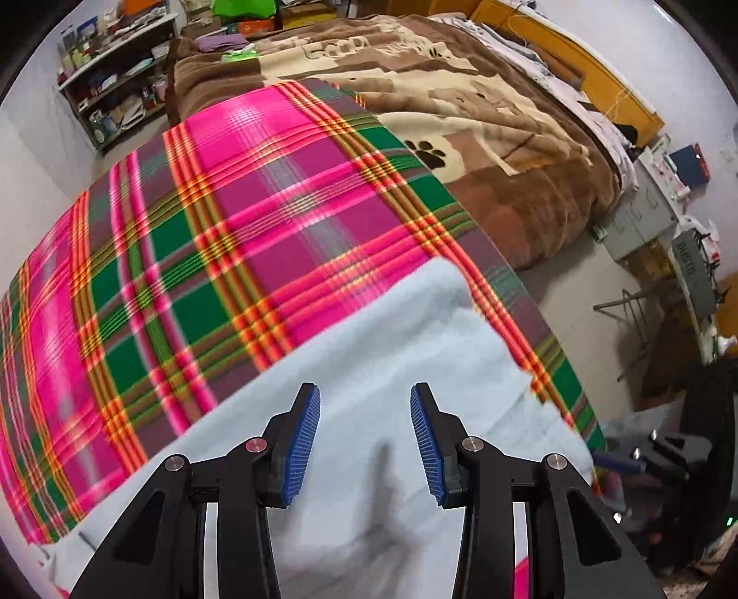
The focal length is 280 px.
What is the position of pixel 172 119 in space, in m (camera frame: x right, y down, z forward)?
(-0.552, -0.557, 0.509)

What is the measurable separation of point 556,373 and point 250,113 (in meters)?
0.395

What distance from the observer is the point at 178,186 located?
199 mm

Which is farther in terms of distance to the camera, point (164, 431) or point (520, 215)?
point (520, 215)

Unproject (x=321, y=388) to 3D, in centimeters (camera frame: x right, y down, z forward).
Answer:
(-2.8, 4.4, 16.7)

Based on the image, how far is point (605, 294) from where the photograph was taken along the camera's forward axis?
3.774 ft

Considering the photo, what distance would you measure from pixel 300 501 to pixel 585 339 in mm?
1385

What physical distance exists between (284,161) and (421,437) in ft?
0.779

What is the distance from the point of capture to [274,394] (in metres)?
0.160

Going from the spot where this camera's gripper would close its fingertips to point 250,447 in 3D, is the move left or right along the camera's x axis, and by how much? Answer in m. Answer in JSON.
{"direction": "left", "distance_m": 0.037}

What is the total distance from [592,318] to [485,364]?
1367 millimetres

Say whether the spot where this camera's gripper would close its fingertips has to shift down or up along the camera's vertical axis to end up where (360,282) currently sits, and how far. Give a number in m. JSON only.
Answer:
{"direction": "up", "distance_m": 0.059}

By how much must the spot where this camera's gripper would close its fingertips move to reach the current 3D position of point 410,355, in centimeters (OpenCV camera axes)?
(2.7, -1.0, 4.9)

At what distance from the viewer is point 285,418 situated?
0.316 feet

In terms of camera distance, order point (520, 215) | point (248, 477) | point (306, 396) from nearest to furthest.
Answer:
point (248, 477)
point (306, 396)
point (520, 215)

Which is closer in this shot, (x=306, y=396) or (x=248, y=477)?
(x=248, y=477)

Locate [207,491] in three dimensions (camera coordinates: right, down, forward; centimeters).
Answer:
(-4.8, 5.3, 6.3)

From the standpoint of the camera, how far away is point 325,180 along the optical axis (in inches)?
8.59

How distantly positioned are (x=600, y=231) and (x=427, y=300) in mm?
1748

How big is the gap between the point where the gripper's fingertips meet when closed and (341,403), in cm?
4.3

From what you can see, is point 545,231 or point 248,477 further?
point 545,231

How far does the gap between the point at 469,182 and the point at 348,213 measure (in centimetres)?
52.8

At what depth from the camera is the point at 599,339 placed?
106.4 cm

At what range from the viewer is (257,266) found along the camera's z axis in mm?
191

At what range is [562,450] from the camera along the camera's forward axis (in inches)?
6.45

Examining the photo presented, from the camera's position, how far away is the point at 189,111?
0.491 m

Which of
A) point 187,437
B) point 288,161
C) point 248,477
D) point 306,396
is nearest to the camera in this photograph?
point 248,477
